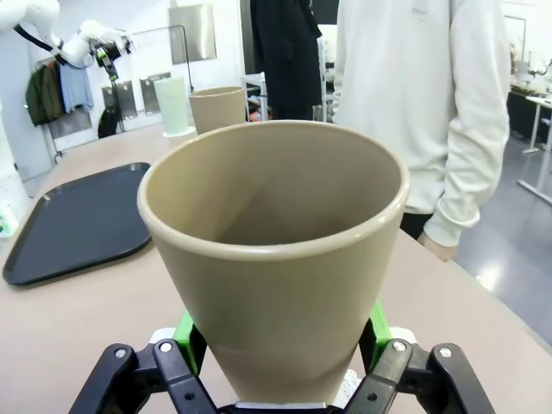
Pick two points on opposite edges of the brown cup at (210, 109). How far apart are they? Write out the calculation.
Physical size ≈ 8.0 cm
Edges: (192, 114), (244, 101)
Size in pixels = √((244 - 192)² + (114 - 101)²) = 54 px
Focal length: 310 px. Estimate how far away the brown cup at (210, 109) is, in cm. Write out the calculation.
Depth = focal length × physical size / size in pixels = 310 × 8.0 / 54 = 45.9 cm
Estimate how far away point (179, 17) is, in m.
3.364
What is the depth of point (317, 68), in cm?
215.6
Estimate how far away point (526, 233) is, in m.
1.773
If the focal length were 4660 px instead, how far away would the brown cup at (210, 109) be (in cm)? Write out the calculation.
Depth = focal length × physical size / size in pixels = 4660 × 8.0 / 54 = 690.4 cm
